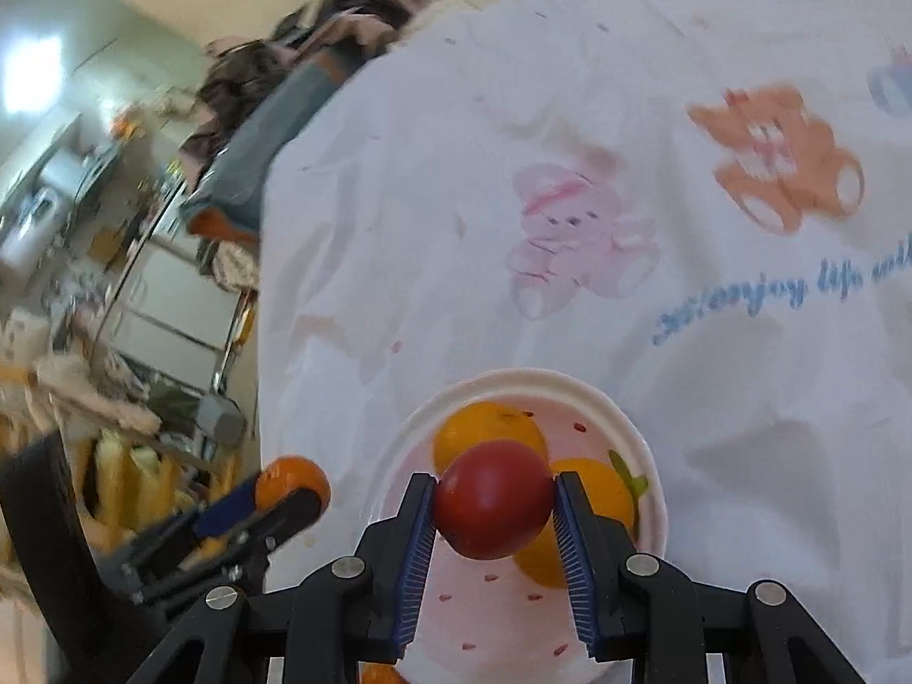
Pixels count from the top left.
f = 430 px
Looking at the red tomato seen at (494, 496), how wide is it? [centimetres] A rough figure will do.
4
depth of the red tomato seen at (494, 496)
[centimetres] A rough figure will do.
11
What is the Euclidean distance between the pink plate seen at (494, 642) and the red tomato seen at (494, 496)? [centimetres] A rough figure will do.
15
